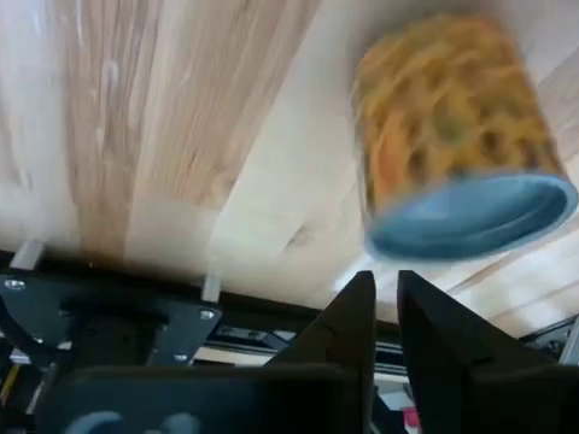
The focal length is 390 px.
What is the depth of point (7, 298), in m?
0.228
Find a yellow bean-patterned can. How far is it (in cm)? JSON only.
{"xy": [450, 121], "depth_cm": 10.9}
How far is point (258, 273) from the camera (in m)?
0.272
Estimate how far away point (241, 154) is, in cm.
17.9
